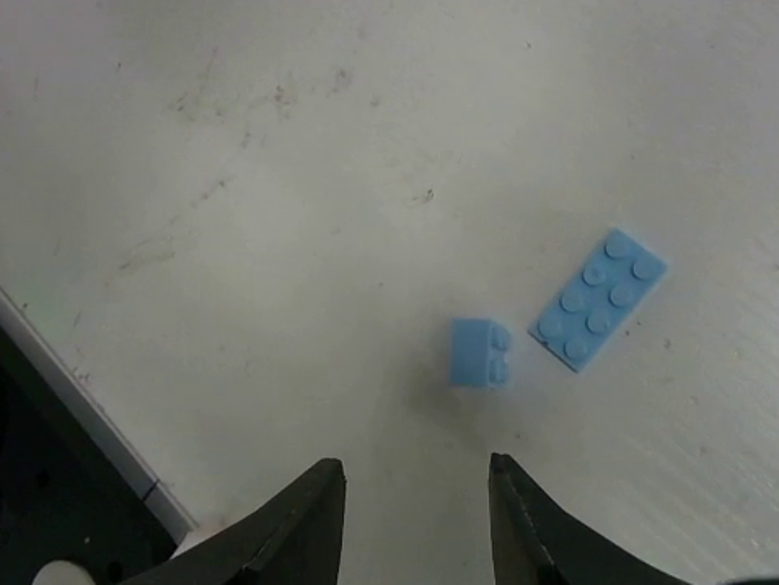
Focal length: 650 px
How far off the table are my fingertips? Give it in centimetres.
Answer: 1.7 cm
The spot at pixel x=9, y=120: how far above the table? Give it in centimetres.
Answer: 0.0 cm
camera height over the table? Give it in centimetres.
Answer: 15.7 cm
